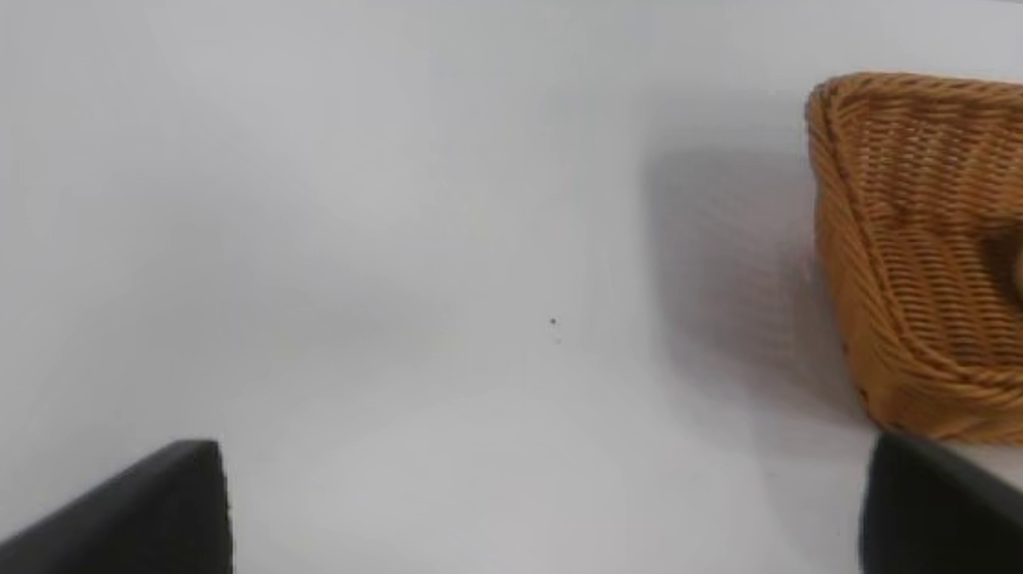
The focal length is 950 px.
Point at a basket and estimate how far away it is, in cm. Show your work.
Position in the image: (939, 173)
Edge pixels: (970, 81), (970, 441)
Span in pixels = 441 - 81 = 360 px
Physical span ≈ 17.8 cm
Distance from the camera = focal length · physical span / span in pixels = 950 · 17.8 / 360 = 47.0 cm
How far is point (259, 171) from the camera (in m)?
0.50
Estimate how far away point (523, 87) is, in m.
0.57
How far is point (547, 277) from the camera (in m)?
0.48
